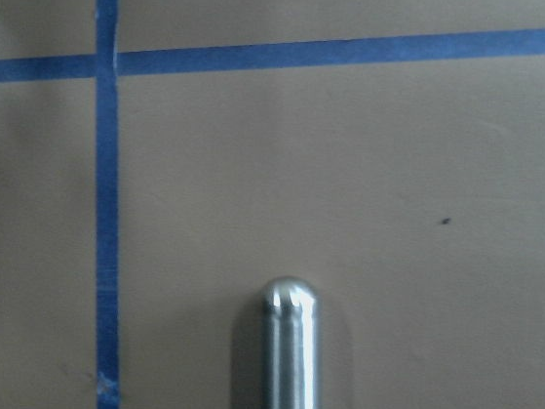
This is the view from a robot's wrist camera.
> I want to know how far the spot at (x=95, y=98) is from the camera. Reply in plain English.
The distance between the lens and the spot at (x=95, y=98) is 19.2 centimetres.
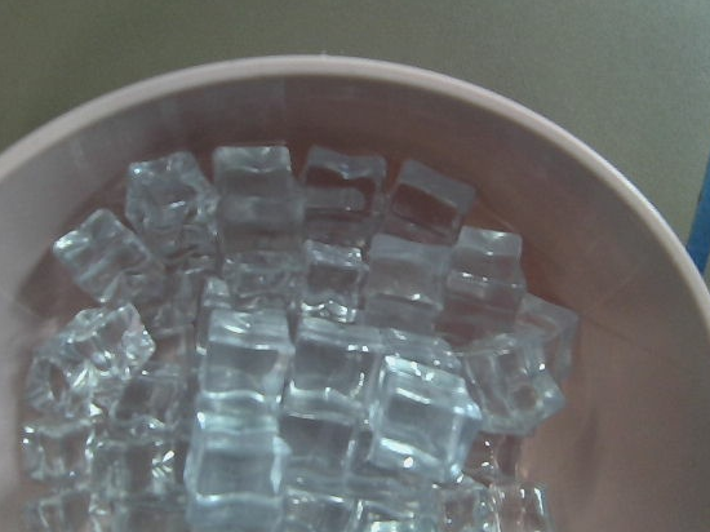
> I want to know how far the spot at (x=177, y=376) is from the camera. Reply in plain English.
The distance between the lens and the spot at (x=177, y=376) is 17.1 centimetres.
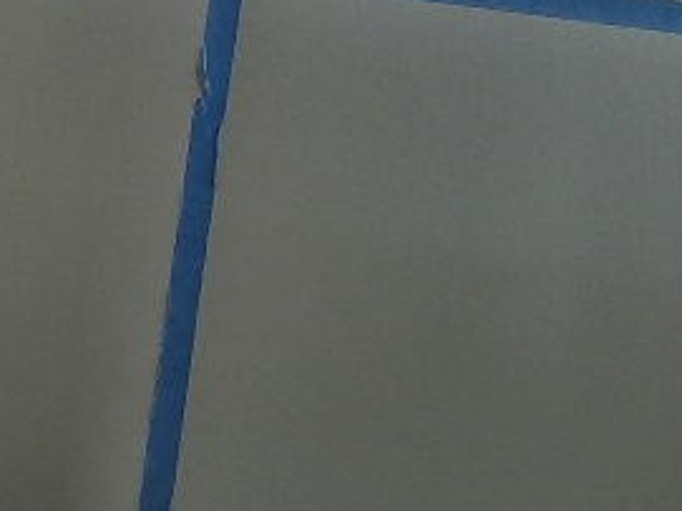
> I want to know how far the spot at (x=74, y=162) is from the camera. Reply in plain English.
The distance between the lens and the spot at (x=74, y=162) is 35.7 centimetres.
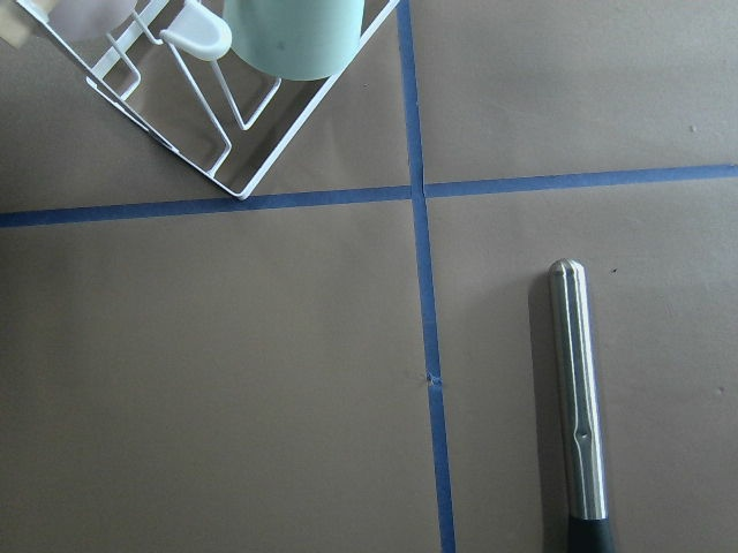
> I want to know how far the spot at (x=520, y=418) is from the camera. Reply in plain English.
The distance between the lens and the spot at (x=520, y=418) is 37.6 centimetres.
